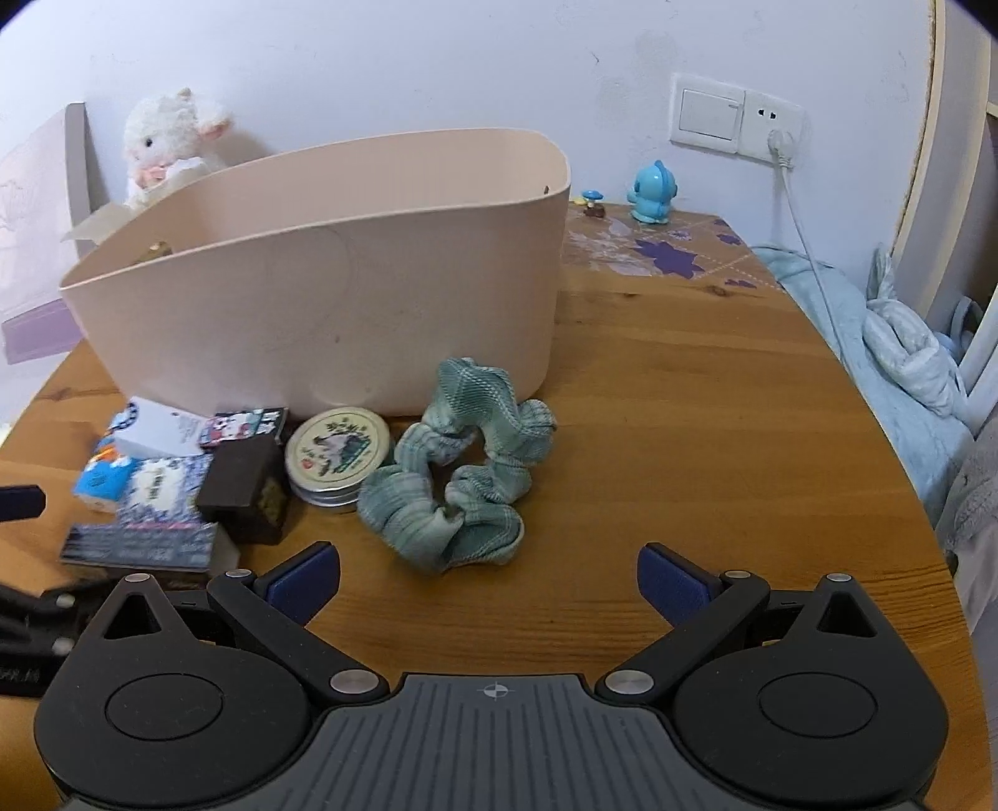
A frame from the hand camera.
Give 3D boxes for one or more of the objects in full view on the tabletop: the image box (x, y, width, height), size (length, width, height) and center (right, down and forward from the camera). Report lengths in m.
green cloth: [358, 358, 198, 214]; [0.071, 0.063, 0.055]; [-0.018, 0.029, 0.182] m

